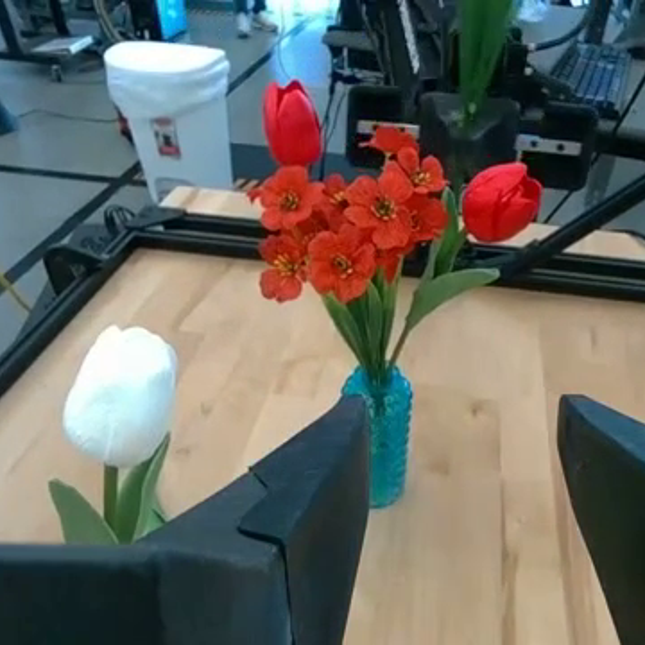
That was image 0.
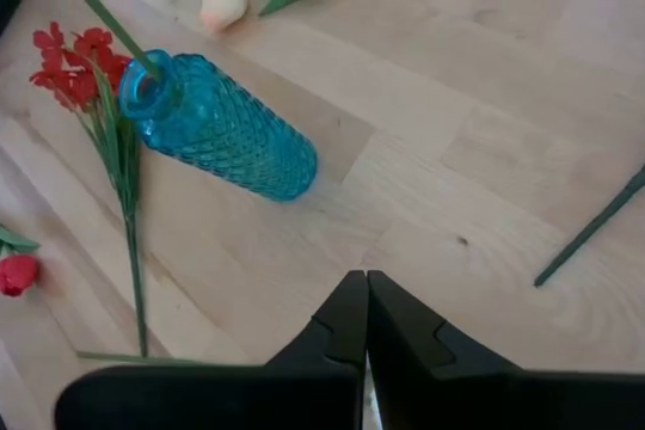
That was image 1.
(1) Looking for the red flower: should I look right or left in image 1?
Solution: left
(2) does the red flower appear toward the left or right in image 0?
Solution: right
